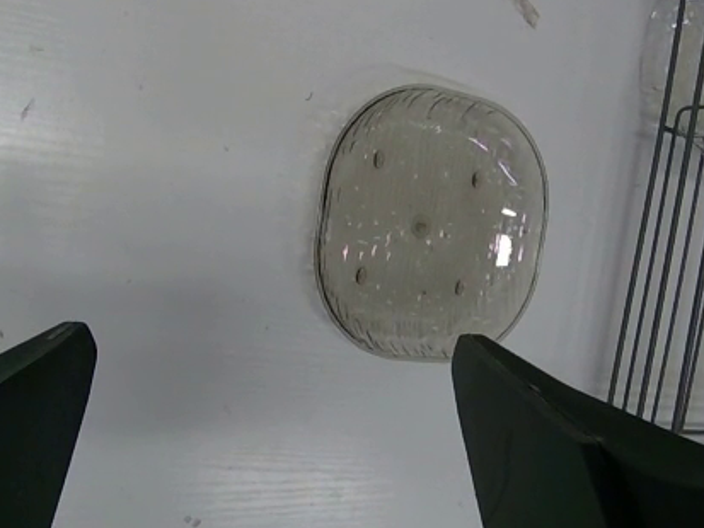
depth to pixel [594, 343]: 45cm
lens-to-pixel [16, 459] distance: 11cm
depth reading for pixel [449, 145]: 38cm
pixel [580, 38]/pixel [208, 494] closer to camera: pixel [208, 494]
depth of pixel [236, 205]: 32cm
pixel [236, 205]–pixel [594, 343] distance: 26cm
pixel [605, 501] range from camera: 8cm
